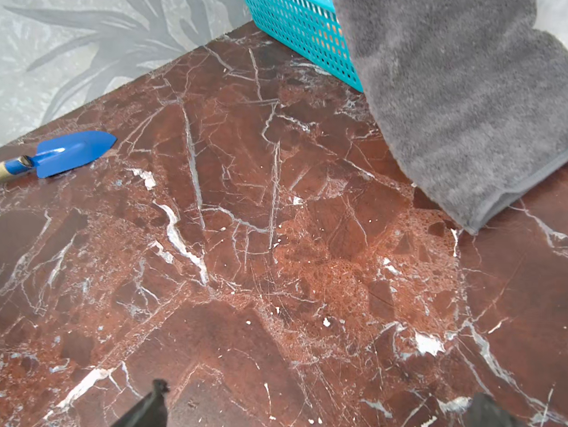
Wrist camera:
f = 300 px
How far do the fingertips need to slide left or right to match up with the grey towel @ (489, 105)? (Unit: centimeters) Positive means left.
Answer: -17
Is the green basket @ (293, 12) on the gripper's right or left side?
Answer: left
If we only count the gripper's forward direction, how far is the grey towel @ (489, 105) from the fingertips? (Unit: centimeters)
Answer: 25
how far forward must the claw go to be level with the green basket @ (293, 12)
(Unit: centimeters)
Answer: 41
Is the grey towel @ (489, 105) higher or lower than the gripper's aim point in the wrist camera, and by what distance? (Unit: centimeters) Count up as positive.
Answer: +6
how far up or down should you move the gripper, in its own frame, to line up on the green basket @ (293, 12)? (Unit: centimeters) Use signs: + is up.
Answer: +15
